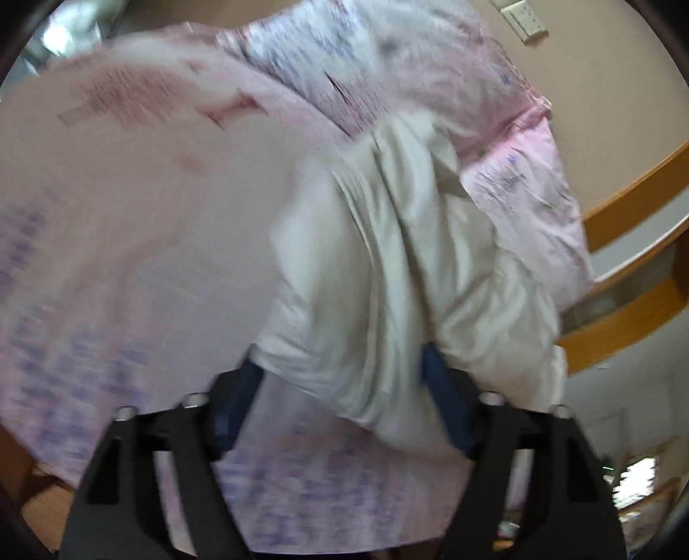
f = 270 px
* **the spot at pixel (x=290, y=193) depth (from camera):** 0.23m
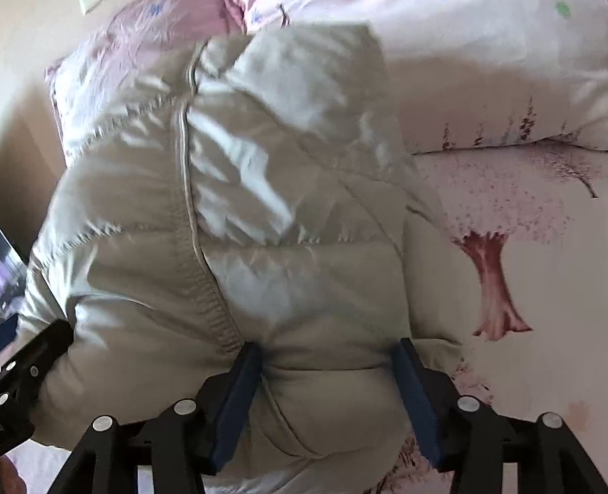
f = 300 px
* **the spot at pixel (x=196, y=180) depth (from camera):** 0.12m
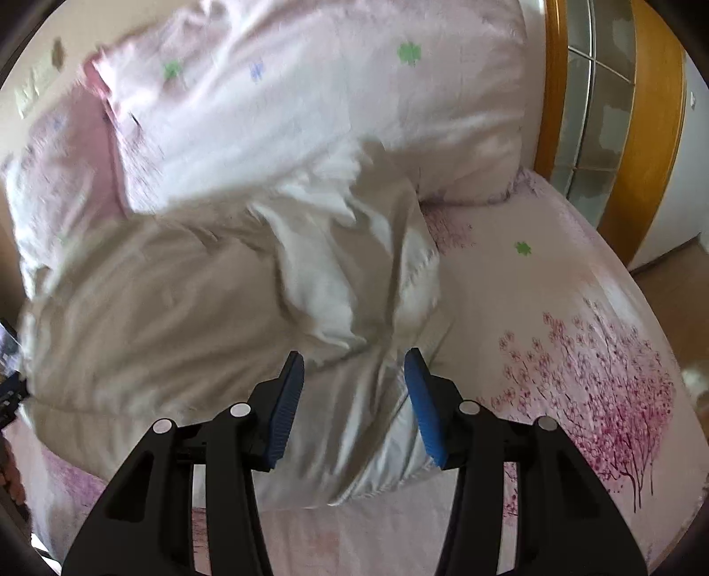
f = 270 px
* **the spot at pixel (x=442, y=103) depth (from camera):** 0.22m
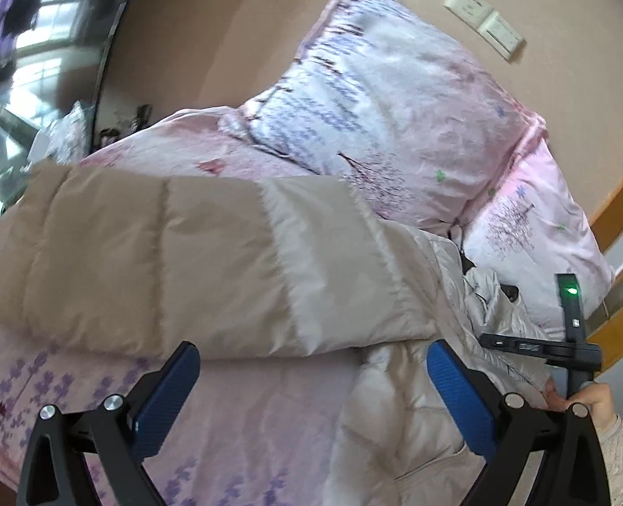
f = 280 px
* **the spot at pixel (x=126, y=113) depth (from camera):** 0.54m
